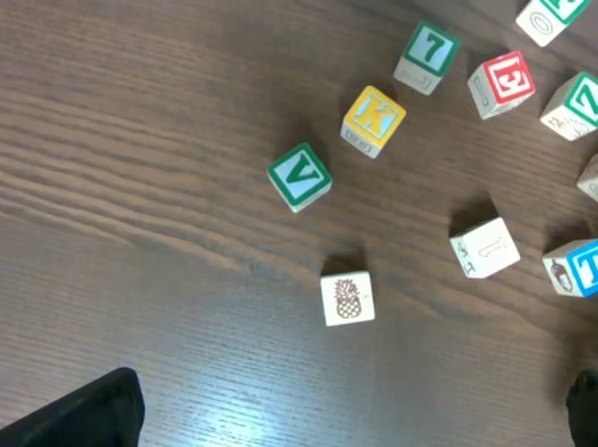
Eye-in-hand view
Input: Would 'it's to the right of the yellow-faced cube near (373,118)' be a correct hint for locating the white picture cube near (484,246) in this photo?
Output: yes
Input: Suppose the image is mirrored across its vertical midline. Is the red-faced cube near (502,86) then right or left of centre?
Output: left
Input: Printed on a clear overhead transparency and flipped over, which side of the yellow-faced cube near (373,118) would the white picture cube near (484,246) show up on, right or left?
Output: left
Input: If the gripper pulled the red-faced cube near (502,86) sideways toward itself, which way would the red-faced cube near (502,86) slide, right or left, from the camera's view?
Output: left
